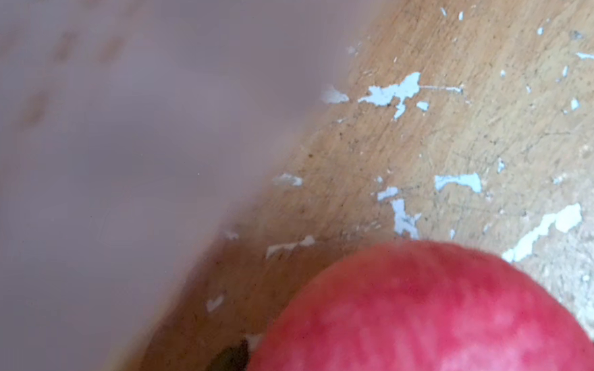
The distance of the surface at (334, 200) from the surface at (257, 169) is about 0.024 meters.
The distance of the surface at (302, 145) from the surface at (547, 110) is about 0.080 meters.
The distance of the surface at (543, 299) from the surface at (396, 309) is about 0.024 meters.
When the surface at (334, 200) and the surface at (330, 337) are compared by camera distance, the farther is the surface at (334, 200).
